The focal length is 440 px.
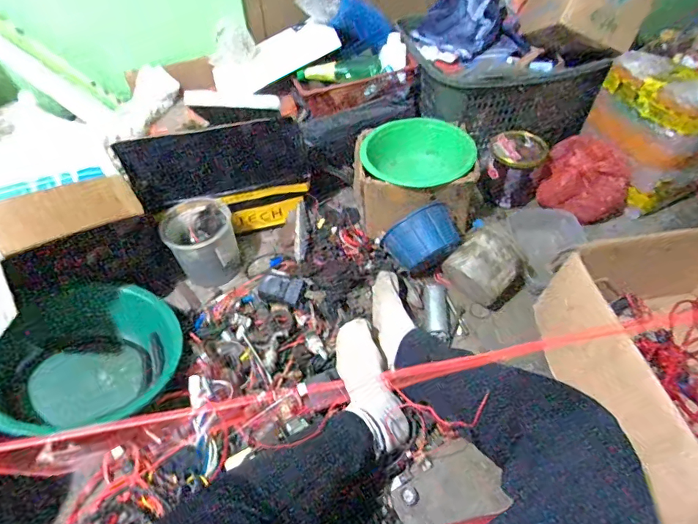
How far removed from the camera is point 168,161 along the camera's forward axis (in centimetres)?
106.7

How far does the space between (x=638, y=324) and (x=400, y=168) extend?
631 millimetres

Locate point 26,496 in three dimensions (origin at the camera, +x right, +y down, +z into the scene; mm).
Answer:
(-568, 412, 763)

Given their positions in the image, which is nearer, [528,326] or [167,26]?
[528,326]

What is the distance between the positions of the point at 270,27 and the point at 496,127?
694 millimetres

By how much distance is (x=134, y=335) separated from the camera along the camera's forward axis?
989 mm

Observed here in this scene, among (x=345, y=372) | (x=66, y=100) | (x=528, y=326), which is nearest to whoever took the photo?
(x=345, y=372)

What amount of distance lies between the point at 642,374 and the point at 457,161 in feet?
1.946

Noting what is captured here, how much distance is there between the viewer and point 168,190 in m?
1.074

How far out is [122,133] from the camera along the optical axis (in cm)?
108.4

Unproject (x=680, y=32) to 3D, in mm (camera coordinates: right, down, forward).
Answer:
(832, -576, 1128)

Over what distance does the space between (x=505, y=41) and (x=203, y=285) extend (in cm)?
101.9

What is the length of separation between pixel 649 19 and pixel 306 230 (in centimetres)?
105.5

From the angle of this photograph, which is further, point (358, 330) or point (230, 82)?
point (230, 82)

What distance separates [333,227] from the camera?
119.1cm

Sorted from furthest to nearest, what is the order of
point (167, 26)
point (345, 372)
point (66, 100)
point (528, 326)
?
point (167, 26)
point (66, 100)
point (528, 326)
point (345, 372)

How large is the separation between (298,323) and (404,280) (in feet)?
0.891

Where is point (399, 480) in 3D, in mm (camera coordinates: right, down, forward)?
(92, 396, 802)

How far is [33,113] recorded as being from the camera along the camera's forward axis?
1081 mm

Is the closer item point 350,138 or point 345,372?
point 345,372

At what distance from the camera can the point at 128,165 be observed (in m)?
1.026

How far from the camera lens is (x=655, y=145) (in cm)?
109.3

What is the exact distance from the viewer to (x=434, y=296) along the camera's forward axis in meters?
1.018
